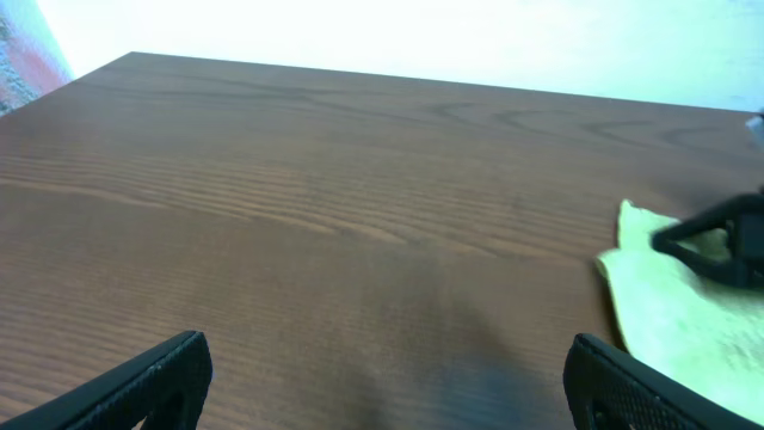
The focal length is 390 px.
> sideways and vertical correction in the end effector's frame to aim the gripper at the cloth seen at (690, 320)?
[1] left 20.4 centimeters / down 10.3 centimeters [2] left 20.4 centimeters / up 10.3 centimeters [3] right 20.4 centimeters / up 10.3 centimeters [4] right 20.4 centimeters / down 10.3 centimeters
4
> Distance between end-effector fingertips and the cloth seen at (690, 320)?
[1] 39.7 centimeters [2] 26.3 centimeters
2
